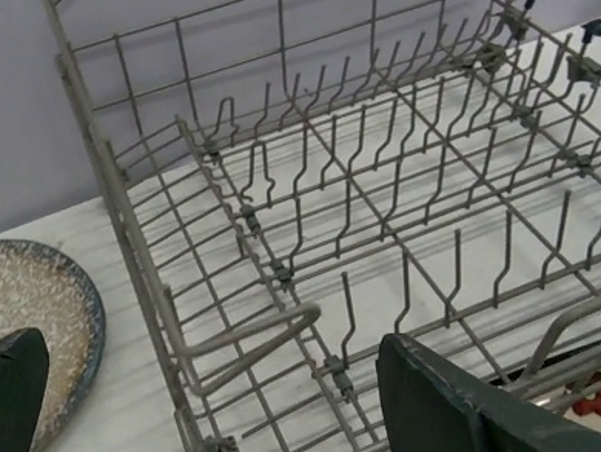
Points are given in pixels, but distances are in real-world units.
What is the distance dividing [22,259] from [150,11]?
0.274 meters

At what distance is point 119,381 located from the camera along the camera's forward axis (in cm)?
49.7

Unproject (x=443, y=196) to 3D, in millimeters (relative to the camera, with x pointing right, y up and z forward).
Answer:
(138, 28, 619)

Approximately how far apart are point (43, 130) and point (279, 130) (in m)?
0.258

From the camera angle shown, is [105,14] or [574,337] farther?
[105,14]

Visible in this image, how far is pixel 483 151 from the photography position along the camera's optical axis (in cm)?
65.0

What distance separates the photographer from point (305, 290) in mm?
550

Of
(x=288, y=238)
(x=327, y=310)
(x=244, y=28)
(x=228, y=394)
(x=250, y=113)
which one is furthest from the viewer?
(x=250, y=113)

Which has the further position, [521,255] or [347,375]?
[521,255]

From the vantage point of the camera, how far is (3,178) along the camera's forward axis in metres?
0.606

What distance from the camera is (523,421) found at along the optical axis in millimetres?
90

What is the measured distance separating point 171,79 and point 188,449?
43.3 cm

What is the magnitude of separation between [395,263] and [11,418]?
0.474m

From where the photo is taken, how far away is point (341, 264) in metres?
0.557

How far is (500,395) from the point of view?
0.101 metres

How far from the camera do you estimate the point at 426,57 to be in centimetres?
75.9

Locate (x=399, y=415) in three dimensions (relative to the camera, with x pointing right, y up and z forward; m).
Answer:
(0.021, -0.041, 0.131)

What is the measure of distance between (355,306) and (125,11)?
13.56 inches

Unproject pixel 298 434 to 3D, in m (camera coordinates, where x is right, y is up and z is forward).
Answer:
(-0.002, -0.158, 0.450)

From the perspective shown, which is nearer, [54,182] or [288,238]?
[288,238]

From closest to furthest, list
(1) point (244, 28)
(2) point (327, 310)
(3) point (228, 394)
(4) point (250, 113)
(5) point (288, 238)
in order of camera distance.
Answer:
(3) point (228, 394), (2) point (327, 310), (5) point (288, 238), (1) point (244, 28), (4) point (250, 113)

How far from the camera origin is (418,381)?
0.388 ft

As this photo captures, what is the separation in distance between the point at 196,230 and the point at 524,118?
35.8cm
